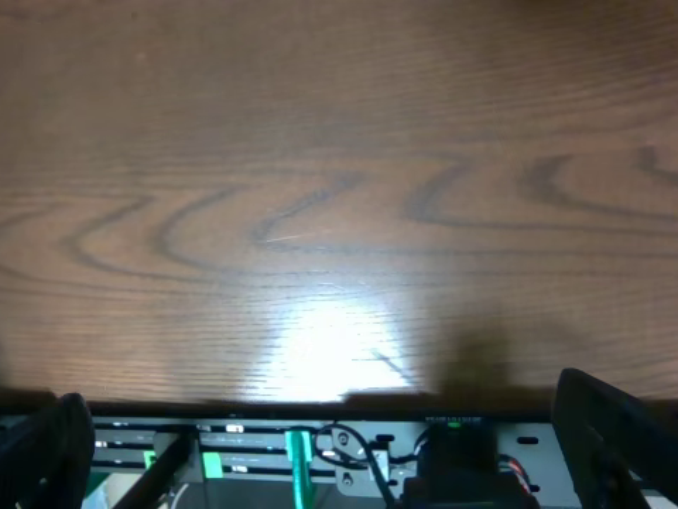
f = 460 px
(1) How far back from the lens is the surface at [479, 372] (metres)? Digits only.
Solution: 0.393
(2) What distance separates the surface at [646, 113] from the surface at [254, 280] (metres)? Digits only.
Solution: 0.333
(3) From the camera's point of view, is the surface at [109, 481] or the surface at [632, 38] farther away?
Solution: surface at [109, 481]
